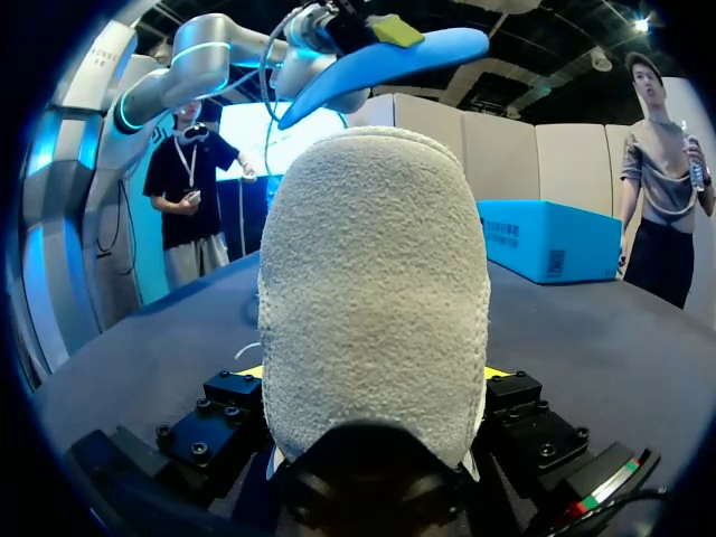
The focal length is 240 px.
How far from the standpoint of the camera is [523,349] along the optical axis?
0.17 m

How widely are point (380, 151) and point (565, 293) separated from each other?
381mm

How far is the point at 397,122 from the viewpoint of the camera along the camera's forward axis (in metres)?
1.55

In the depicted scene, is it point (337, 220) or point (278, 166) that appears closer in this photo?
point (337, 220)

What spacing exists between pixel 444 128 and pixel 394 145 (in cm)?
210.0

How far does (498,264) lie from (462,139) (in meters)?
1.80

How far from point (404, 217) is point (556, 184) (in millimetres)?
2411

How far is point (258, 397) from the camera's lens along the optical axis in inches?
2.92

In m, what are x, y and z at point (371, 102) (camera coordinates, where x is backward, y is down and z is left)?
(-1.577, -1.442, 0.014)

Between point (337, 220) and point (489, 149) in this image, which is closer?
point (337, 220)

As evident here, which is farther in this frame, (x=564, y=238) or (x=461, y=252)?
(x=564, y=238)

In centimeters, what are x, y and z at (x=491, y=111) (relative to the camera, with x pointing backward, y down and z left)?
(-380.7, -365.3, -262.6)

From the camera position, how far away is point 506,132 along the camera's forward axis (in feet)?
5.41

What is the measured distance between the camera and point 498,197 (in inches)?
71.89

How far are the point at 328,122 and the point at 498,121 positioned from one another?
155.0 centimetres

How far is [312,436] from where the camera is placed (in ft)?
0.16

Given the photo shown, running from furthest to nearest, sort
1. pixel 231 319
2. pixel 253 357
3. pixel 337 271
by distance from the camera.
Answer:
pixel 231 319
pixel 253 357
pixel 337 271

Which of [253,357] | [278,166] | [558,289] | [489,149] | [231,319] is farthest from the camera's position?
[489,149]

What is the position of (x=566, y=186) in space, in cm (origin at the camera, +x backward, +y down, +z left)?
(-146.5, -79.9, -172.8)

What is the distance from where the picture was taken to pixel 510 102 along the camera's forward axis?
3.38m

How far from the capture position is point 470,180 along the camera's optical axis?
1816 mm

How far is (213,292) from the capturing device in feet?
1.02

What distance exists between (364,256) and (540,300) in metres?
0.32
